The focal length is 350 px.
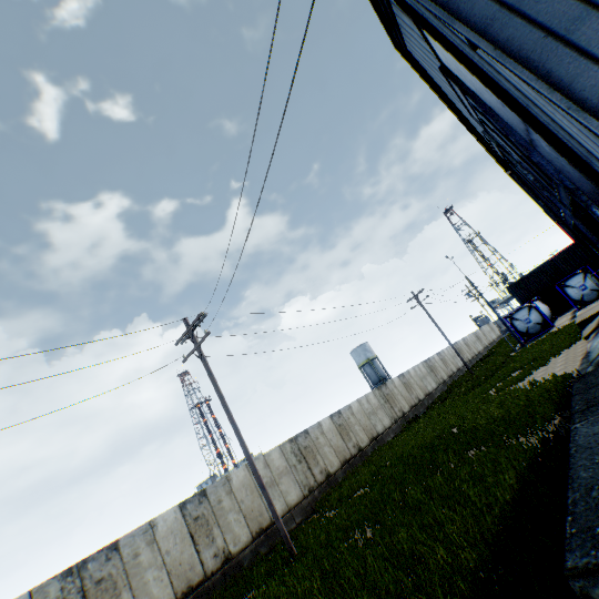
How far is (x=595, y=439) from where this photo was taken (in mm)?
5854

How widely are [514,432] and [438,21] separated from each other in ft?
36.5

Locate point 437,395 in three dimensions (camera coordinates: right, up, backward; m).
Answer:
(13.68, -9.39, -34.59)

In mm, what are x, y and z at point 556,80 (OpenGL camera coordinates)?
(3211, 2733, -4192)

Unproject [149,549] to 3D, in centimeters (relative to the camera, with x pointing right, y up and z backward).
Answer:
(-546, -915, -1360)

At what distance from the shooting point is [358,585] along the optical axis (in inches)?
292

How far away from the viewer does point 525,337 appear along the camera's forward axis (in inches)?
1400

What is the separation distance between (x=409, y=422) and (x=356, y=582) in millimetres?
21762

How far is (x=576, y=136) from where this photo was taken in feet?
20.0

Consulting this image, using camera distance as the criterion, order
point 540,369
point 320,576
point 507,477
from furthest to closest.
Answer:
point 540,369 > point 320,576 > point 507,477

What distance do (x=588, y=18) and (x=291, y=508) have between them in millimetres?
19970

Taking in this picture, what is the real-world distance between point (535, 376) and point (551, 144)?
13.9m

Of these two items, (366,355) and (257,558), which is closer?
(257,558)

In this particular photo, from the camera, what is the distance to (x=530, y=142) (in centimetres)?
1006

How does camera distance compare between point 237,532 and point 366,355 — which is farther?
point 366,355

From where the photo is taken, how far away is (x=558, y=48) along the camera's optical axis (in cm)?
421

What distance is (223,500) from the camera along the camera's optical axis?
16246 millimetres

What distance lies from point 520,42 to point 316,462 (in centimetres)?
2068

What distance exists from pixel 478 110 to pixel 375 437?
68.6 ft

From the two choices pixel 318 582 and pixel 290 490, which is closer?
pixel 318 582

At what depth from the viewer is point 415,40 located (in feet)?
42.9

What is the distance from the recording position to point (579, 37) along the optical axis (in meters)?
4.05

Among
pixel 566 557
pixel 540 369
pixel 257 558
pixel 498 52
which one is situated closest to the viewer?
pixel 566 557
